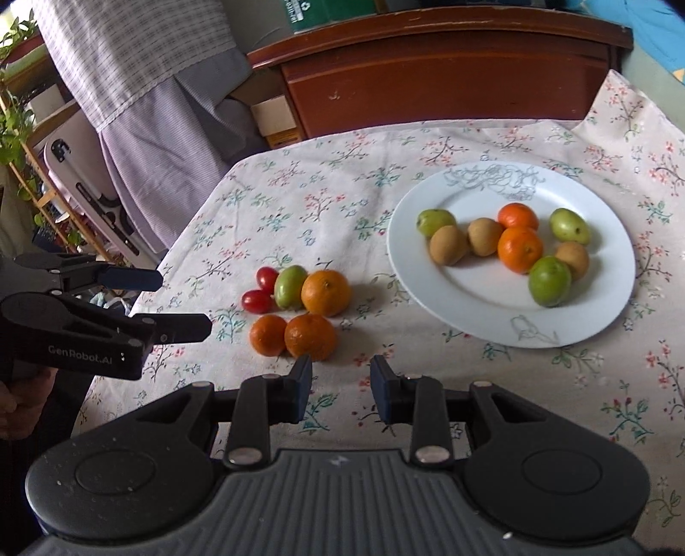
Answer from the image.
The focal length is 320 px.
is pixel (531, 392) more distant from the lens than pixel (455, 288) no
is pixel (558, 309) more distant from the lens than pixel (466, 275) no
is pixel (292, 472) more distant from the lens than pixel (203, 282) no
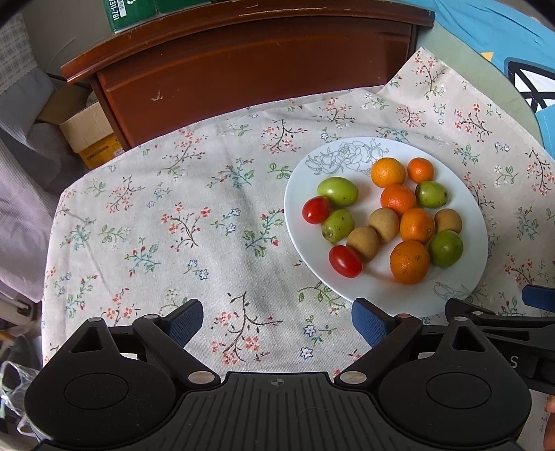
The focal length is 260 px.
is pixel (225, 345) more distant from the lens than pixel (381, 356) yes
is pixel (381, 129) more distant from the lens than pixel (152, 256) yes
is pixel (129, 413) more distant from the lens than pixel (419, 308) no
